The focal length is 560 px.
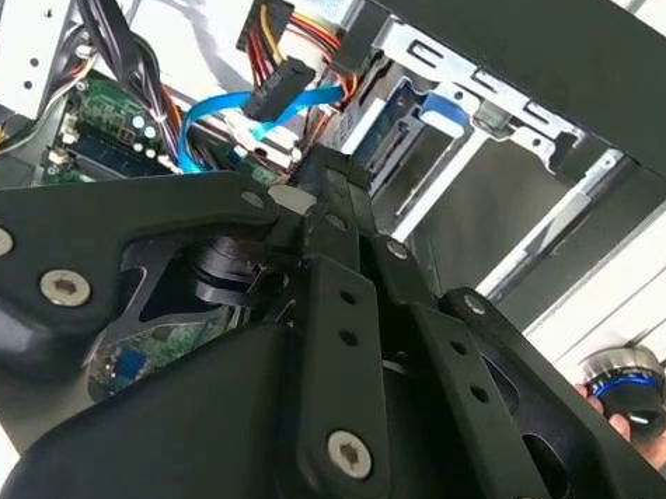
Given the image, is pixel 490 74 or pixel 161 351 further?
pixel 161 351

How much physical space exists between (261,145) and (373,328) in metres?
0.260

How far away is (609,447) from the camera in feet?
0.318

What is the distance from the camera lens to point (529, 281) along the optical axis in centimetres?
23.0

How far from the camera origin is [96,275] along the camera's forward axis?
0.241 ft

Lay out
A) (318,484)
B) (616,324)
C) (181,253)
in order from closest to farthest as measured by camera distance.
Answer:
(318,484), (181,253), (616,324)

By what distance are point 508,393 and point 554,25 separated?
0.396 ft

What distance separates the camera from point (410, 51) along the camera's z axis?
0.182m

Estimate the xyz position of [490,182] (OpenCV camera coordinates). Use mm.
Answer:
(89, -38, 321)

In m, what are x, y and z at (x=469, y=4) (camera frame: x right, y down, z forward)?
(0.042, -0.075, 0.169)

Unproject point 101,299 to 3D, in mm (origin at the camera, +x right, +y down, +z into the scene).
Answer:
(-30, 7, 71)

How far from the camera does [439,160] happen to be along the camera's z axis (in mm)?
224

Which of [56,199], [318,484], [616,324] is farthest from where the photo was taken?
[616,324]

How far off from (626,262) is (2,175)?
46.5cm

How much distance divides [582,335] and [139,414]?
1.585 ft

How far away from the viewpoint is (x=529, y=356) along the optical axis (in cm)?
11.2

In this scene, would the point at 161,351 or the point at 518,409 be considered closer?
the point at 518,409

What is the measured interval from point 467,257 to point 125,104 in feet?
0.777

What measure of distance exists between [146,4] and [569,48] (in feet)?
0.866

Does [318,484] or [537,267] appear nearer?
[318,484]

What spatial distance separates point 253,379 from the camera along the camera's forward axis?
0.252ft

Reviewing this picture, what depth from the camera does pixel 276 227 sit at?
119 mm

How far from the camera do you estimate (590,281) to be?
1.482ft
